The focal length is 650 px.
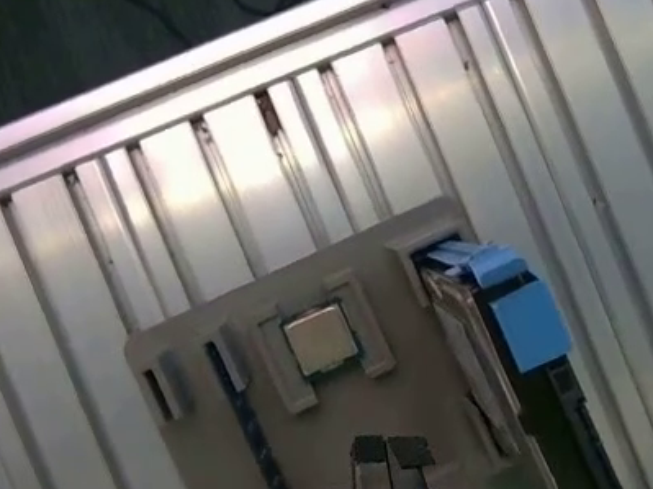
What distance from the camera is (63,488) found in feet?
1.249

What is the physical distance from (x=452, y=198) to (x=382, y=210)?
41mm

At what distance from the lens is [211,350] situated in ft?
1.146

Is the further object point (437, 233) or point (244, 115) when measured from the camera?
point (244, 115)

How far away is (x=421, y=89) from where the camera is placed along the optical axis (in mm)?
373

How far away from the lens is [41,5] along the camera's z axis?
1199 millimetres

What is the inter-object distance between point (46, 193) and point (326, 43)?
18.3cm

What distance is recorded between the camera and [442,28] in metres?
0.372

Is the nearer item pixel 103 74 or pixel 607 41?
pixel 607 41

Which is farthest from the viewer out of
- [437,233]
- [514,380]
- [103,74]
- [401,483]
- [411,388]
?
[103,74]

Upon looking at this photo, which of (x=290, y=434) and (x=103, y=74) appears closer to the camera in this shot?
(x=290, y=434)

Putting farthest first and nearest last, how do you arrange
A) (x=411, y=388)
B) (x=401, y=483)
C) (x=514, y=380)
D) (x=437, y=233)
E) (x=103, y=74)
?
(x=103, y=74) > (x=411, y=388) > (x=437, y=233) > (x=514, y=380) > (x=401, y=483)

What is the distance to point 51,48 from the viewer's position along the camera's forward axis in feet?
3.940

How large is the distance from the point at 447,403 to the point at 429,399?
1.0 cm

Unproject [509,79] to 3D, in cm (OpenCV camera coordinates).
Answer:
(10.8, -9.7, 37.4)

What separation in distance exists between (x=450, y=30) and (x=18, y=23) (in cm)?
108.5

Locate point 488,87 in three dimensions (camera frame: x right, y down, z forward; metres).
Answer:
(0.095, -0.092, 0.374)

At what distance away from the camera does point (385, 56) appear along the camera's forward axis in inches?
14.69

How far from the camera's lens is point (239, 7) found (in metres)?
1.196

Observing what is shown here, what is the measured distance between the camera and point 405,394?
368 millimetres

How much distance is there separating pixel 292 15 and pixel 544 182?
0.176 meters

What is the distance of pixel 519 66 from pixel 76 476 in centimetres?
35.0

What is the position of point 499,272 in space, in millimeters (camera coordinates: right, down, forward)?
(57, 9, 211)
